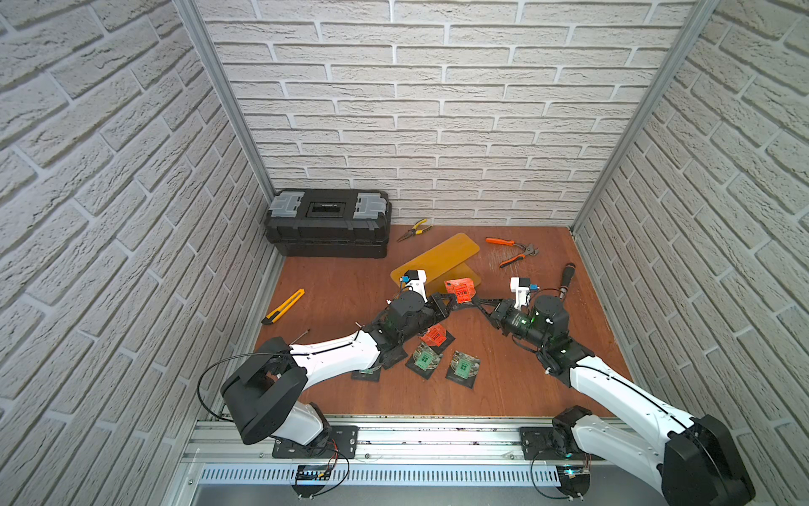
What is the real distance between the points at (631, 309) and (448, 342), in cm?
58.1
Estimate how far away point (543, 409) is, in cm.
81.5
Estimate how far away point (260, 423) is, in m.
0.419
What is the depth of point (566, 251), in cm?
116.6
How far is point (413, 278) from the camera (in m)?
0.760
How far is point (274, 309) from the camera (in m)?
0.979
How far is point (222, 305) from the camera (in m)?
0.872
